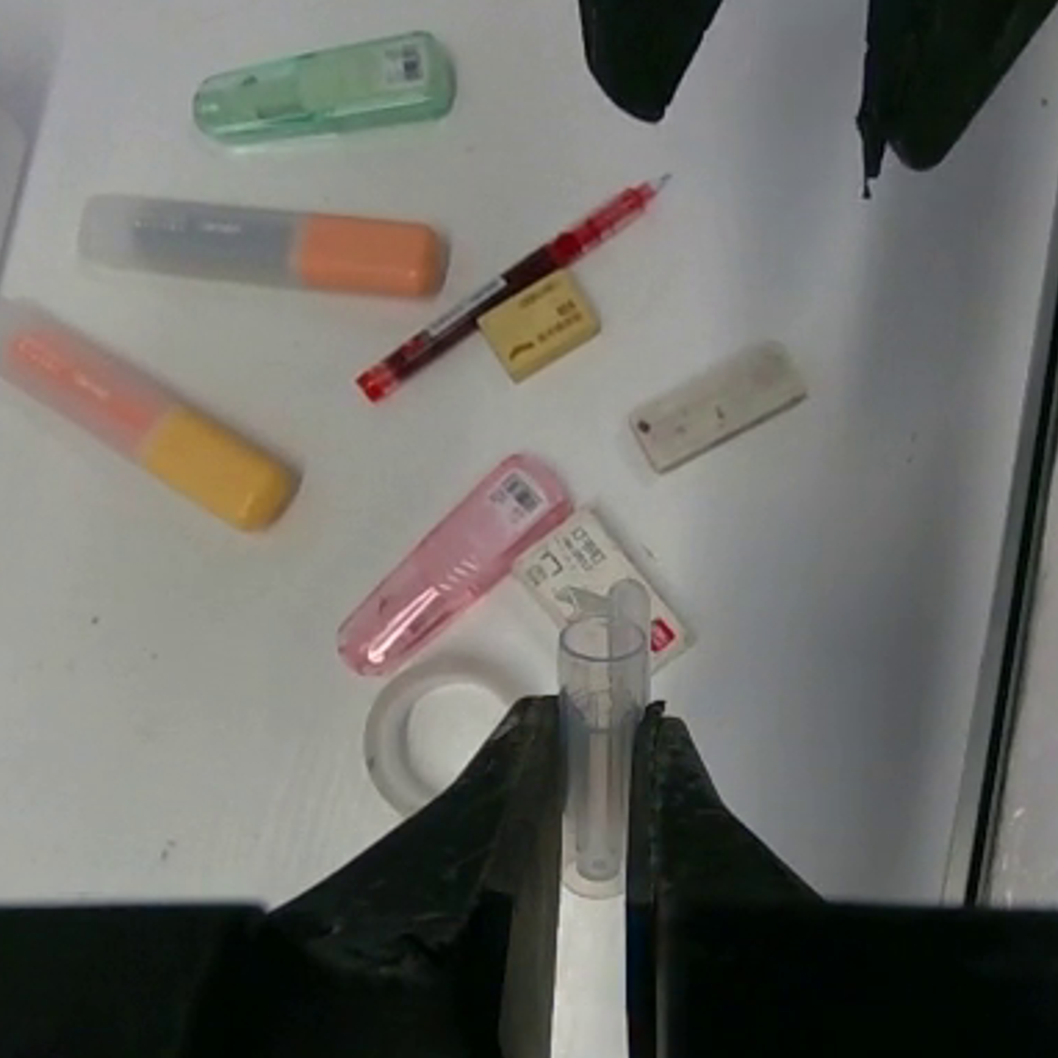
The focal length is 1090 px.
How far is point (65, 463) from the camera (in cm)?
35.2
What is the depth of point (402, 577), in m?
0.337
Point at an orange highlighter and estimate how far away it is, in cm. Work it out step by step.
Location: (211, 466)
Edge pixels: (109, 448), (154, 378)
Span in pixels = √((154 − 109)² + (448 − 378)²) = 83 px
True span ≈ 2.6 cm
Depth = focal length × true span / span in pixels = 1090 × 2.6 / 83 = 34.1 cm
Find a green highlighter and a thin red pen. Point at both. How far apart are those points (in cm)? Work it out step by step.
Green highlighter: at (383, 81), depth ≈ 35.3 cm
Thin red pen: at (594, 231), depth ≈ 35.5 cm
Offset across the image ≈ 8.4 cm
Depth offset = 35.5 − 35.3 = 0.2 cm
Distance = √(offset across the image² + depth offset²) = √(8.4² + 0.2²) = 8.4 cm
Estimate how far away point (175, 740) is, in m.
0.341
